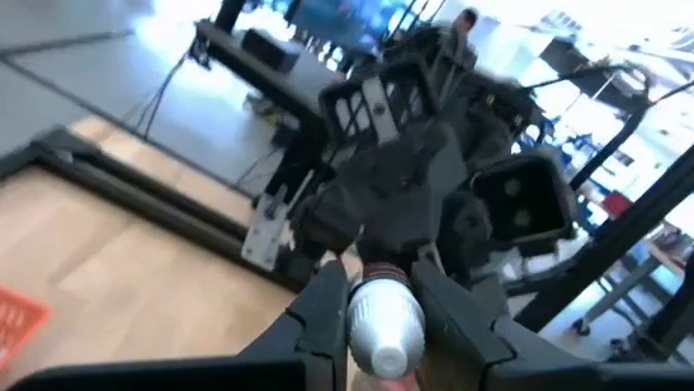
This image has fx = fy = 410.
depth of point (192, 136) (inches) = 99.3
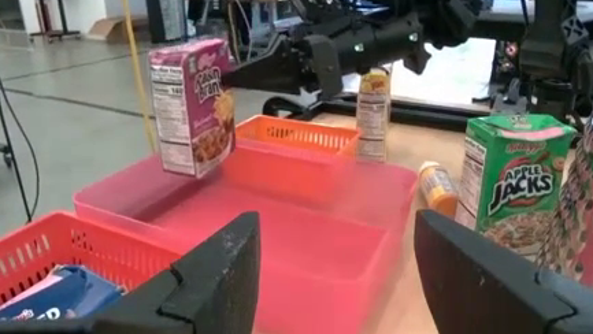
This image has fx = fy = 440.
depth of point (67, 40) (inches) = 233.6
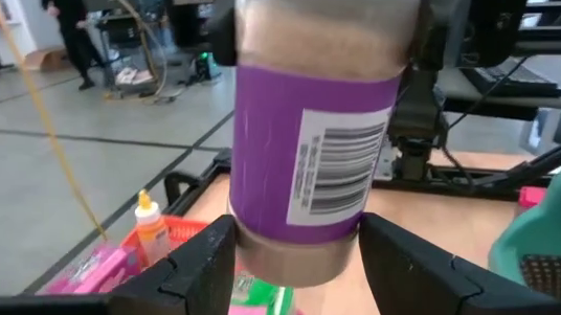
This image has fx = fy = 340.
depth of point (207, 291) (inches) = 2.7
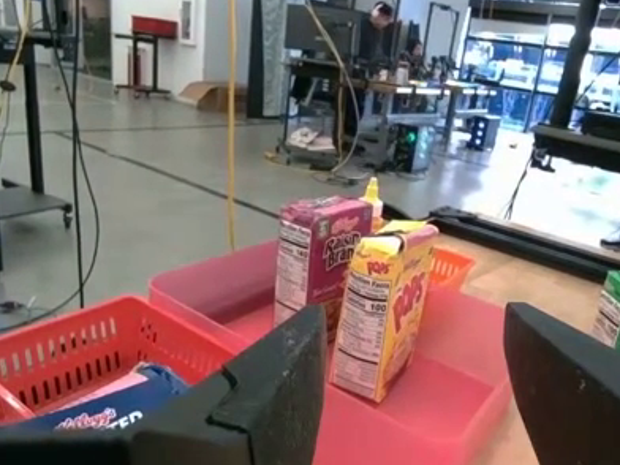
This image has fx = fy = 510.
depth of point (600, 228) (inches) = 131.5
